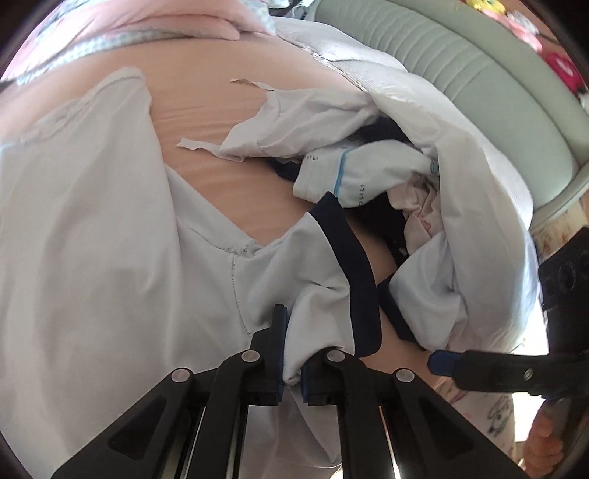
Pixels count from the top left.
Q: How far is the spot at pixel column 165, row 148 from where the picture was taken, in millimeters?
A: 179 millimeters.
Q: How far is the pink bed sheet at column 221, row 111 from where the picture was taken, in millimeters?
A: 230 millimeters.
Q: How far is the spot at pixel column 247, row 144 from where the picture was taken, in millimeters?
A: 183 millimeters.
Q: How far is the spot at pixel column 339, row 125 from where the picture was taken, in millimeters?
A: 169 millimeters.
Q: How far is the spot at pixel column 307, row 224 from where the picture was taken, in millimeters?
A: 128 millimeters.
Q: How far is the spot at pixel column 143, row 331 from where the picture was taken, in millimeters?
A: 94 millimeters.
